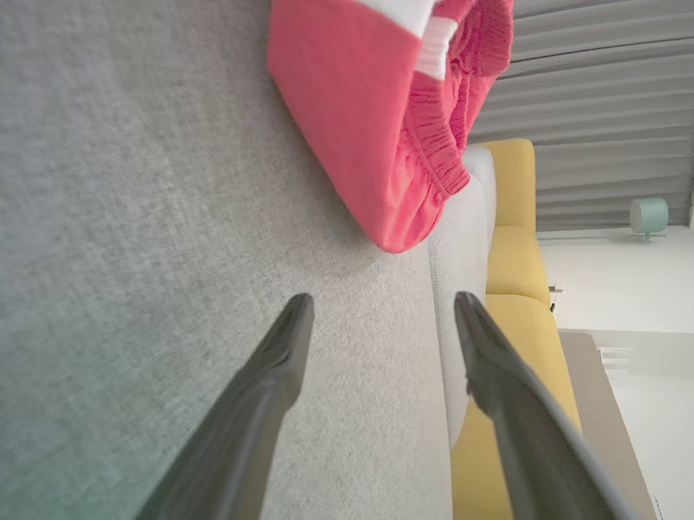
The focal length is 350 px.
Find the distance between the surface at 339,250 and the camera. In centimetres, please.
17.8 centimetres
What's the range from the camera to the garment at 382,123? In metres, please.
0.105 metres
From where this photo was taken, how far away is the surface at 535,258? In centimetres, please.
200.1 centimetres
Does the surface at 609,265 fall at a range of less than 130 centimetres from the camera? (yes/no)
No
